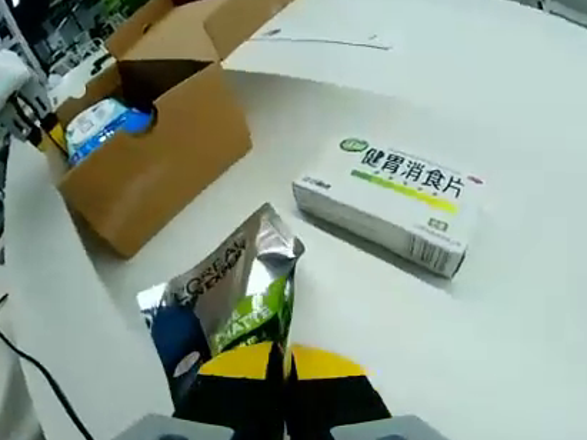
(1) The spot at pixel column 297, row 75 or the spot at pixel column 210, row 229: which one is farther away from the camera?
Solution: The spot at pixel column 297, row 75
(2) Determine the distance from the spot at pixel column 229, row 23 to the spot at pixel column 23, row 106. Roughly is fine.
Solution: ~329 mm
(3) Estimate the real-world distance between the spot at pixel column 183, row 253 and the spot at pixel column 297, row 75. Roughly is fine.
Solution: ~269 mm
